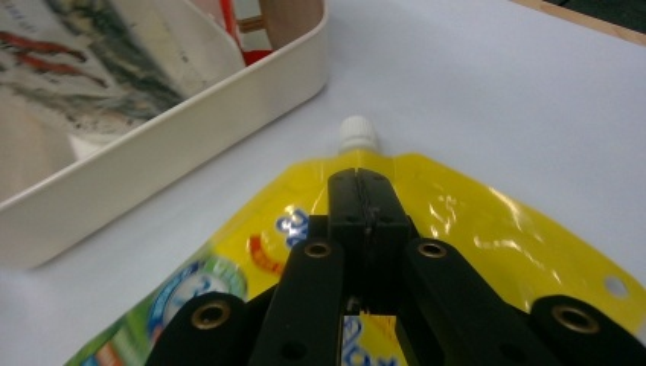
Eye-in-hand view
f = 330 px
I want to know how far the spot at pixel 76,337 is from the camera. Tell me briefly.
=> Approximately 15.3 cm.
Tell which is farther away: the spot at pixel 325,185 or the spot at pixel 498,285. Tell me briefly.
=> The spot at pixel 325,185 is deeper.
I want to know how far the spot at pixel 639,159 is from the camera. Tell me briefly.
=> Maybe 16.2 cm.
Depth comparison between the spot at pixel 492,125 and the spot at pixel 20,43: which is farther? Tell me briefly.
=> The spot at pixel 492,125 lies farther out.
What depth would a depth sensor at the camera report for the spot at pixel 593,183? Tell me briefly.
=> Approximately 15.8 cm.
How far do you reckon the spot at pixel 639,159 is from the spot at pixel 593,183? Tell me briefly.
=> Looks like 2.9 cm.
